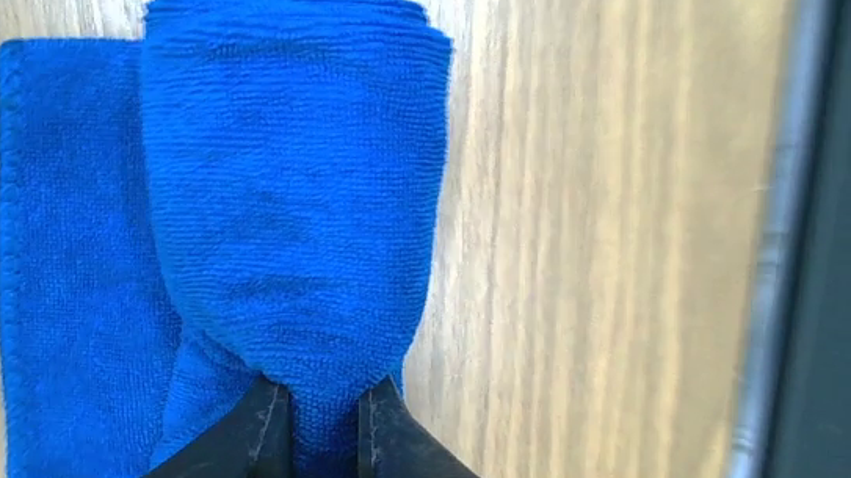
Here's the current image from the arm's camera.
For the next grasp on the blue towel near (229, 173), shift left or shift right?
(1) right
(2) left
(2) left
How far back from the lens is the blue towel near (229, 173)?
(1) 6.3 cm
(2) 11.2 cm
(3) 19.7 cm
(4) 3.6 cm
(2) 11.2 cm
